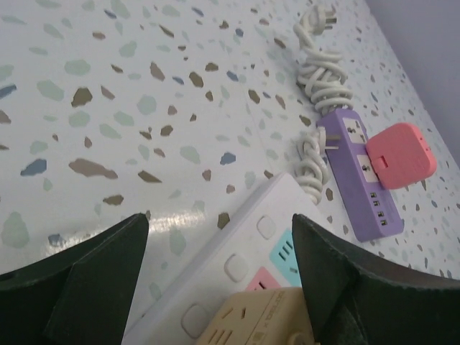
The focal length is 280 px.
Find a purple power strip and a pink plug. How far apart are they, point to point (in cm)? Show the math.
Purple power strip: at (357, 187), depth ≈ 30.8 cm
Pink plug: at (399, 154), depth ≈ 29.7 cm
Difference in the image plane ≈ 5.3 cm
Depth difference = 30.8 - 29.7 = 1.1 cm
Distance = sqrt(difference in the image plane^2 + depth difference^2) = sqrt(5.3^2 + 1.1^2) = 5.4 cm
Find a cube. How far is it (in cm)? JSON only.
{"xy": [251, 320], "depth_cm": 13.2}
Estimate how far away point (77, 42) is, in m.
0.23
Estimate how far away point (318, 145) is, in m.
0.29
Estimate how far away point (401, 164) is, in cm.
29.6
